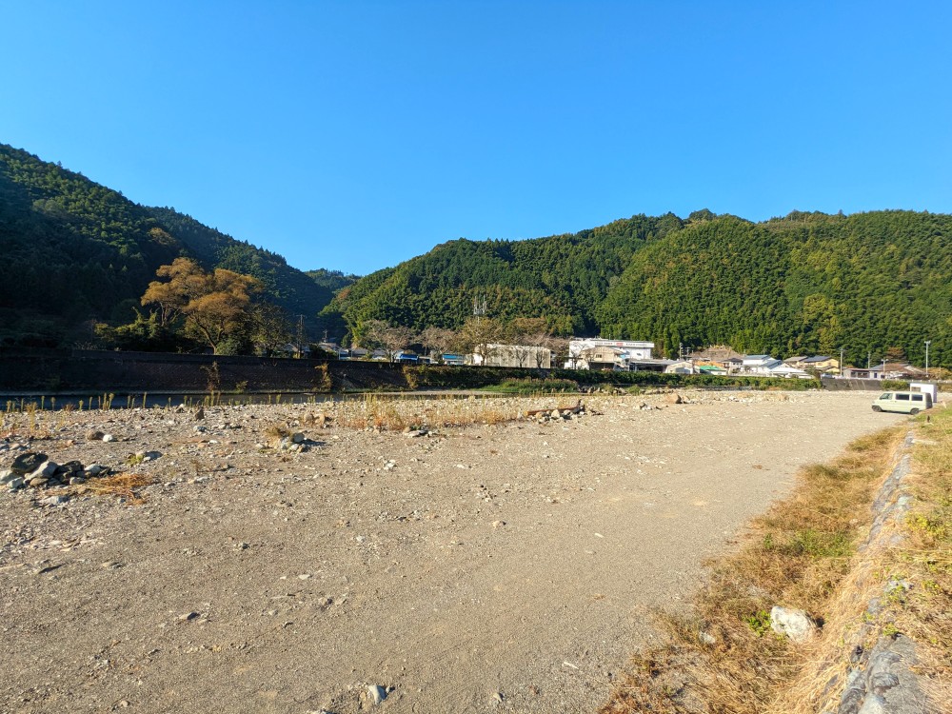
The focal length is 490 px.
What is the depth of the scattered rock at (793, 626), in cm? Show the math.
Endpoints: (770, 612), (815, 632)
Real size ≈ 38.5 cm
Size in the image = √((815 - 770)² + (632 - 612)²) = 49 px
Distance = focal length · real size / size in the image = 490 · 38.5 / 49 = 385.0 cm
